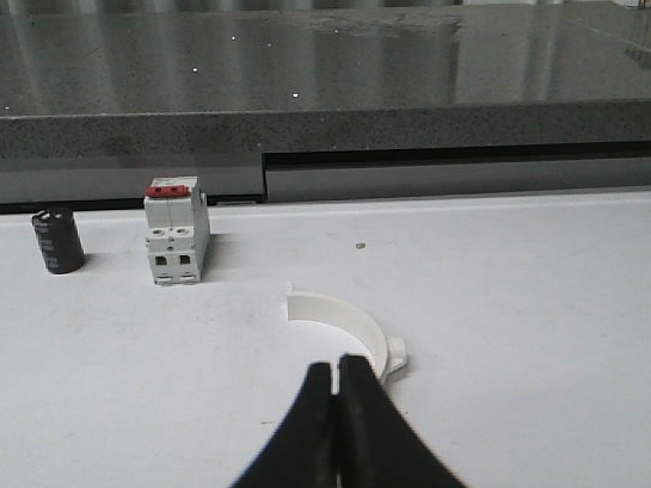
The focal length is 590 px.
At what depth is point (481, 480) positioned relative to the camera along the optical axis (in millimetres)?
302

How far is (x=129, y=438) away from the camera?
333mm

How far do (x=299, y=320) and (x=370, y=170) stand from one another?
0.211 meters

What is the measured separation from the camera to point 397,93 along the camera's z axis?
0.571 m

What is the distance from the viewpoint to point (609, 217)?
0.552 m

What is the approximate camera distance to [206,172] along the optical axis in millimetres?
573

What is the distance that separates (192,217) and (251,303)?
0.081 m

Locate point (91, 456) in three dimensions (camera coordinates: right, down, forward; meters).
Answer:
(-0.127, 0.115, 0.323)

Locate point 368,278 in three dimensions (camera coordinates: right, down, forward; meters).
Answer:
(0.034, 0.028, 0.469)

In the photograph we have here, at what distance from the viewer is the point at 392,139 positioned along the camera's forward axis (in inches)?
21.40

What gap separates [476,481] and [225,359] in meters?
0.173

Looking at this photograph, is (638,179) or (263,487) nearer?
(263,487)

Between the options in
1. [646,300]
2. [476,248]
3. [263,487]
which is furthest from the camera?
[476,248]

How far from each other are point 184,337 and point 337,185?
0.241 meters

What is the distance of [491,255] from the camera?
49.5cm

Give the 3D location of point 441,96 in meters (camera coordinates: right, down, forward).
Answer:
(0.110, -0.141, 0.560)

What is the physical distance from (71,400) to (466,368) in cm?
24.5

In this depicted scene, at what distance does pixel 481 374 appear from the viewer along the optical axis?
370 millimetres

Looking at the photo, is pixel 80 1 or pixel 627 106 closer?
pixel 627 106

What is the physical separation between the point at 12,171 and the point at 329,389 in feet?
1.820

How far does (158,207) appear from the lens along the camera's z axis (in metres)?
0.448

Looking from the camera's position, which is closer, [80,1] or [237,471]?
[237,471]

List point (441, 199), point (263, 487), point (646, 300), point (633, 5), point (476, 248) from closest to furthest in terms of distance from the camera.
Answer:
point (263, 487) → point (646, 300) → point (476, 248) → point (441, 199) → point (633, 5)
